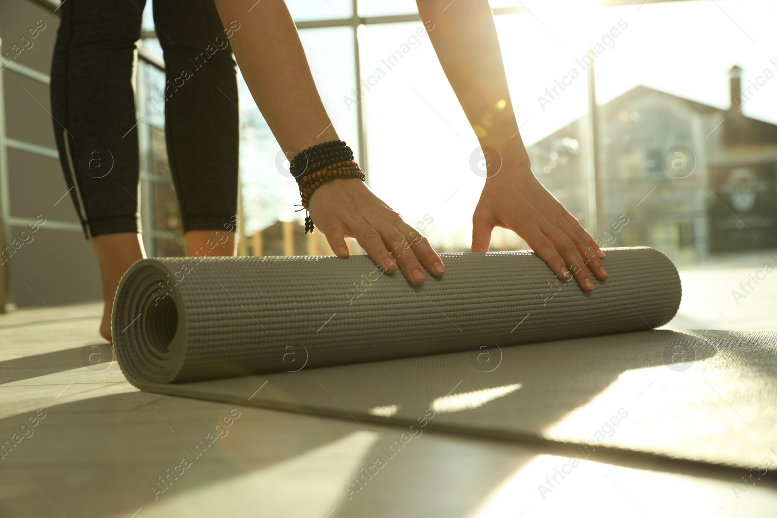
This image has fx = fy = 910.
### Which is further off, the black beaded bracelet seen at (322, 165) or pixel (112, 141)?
pixel (112, 141)

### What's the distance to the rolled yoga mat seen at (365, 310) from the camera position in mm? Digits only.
889

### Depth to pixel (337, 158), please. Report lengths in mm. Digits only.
953

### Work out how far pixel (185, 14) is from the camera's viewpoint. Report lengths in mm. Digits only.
1260

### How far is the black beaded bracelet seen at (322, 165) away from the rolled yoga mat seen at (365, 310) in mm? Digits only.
165

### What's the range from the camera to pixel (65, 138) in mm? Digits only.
1137

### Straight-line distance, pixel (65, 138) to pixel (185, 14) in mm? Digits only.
255

